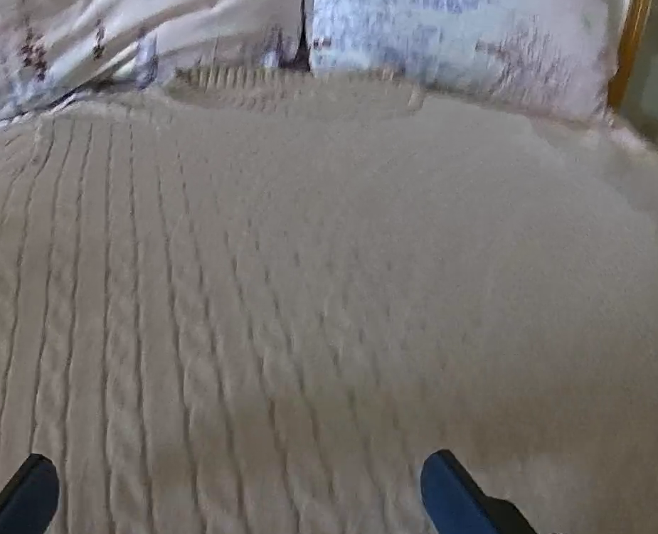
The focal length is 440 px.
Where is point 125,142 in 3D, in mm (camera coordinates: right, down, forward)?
(-130, -87, 260)

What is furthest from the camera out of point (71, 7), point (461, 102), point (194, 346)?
point (461, 102)

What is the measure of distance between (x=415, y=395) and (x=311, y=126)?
21.6 cm

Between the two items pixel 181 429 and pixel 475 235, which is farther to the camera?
pixel 475 235

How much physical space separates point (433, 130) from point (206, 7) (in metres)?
0.21

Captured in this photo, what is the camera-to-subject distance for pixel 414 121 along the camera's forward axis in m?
0.34

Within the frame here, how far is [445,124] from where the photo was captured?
0.34 meters

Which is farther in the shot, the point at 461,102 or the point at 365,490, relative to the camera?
the point at 461,102

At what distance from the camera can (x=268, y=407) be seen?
137 millimetres

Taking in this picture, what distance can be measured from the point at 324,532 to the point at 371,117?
29.5cm

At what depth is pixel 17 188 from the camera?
21.1 cm

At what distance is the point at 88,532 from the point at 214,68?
350 mm

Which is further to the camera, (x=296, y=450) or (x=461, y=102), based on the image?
(x=461, y=102)

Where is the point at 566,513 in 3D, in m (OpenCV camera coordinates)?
(0.091, 0.081, 0.122)

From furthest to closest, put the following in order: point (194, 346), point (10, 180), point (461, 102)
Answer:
point (461, 102)
point (10, 180)
point (194, 346)

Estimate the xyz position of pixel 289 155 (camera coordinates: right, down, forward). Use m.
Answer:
(-0.023, -0.070, 0.266)

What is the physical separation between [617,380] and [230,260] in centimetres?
19.2

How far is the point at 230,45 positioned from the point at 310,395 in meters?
0.31

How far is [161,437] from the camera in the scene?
0.12 meters

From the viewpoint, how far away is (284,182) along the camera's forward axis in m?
0.24

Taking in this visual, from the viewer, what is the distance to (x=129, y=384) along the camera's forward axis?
0.13 metres

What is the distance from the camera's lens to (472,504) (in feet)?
0.27

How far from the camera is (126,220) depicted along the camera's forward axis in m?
0.20
